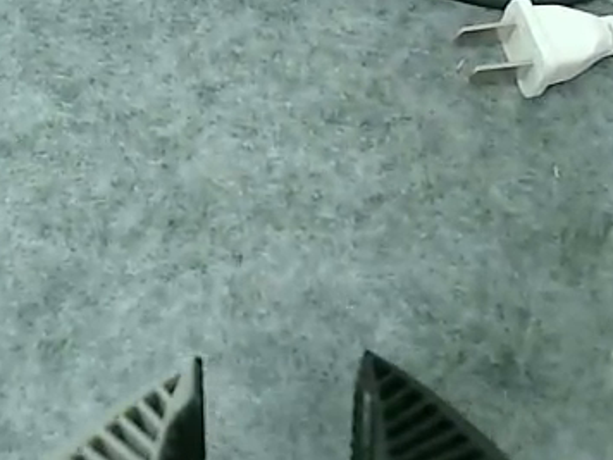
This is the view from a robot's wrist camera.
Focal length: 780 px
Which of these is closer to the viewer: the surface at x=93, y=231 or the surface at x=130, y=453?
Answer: surface at x=130, y=453
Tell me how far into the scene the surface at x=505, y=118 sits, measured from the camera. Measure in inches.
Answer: 6.7
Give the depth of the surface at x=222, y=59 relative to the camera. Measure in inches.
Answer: 6.8
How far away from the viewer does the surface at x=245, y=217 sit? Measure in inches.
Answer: 6.4
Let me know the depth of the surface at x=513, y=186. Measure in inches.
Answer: 6.5
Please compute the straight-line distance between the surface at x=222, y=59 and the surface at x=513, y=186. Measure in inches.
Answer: 2.7
